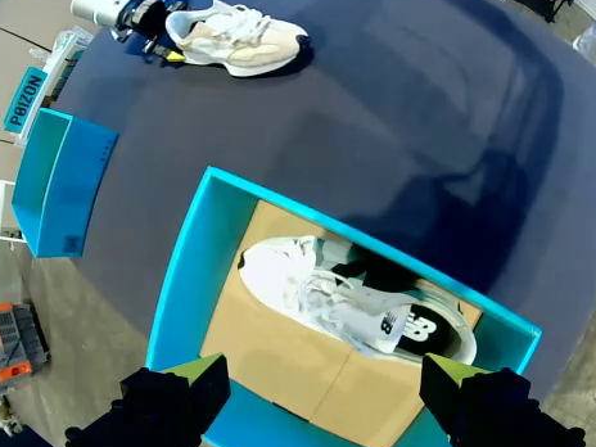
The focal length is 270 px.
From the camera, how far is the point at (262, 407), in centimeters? 33.8 centimeters
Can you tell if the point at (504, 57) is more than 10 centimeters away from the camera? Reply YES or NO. YES
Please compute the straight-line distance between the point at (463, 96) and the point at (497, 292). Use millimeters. 302 millimeters
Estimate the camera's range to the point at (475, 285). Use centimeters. 30.8 centimeters
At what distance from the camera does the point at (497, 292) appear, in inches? 11.7 inches
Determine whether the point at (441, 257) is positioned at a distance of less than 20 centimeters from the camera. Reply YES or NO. NO
